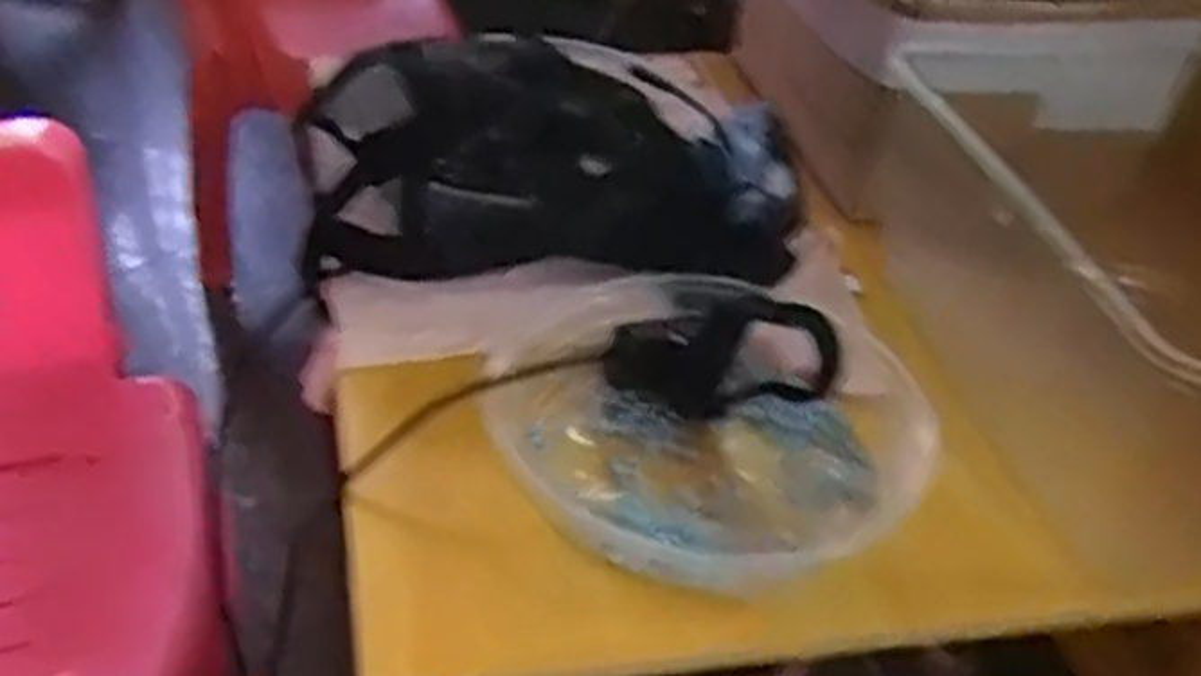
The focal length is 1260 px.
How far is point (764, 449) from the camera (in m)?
0.66
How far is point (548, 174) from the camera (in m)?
0.82
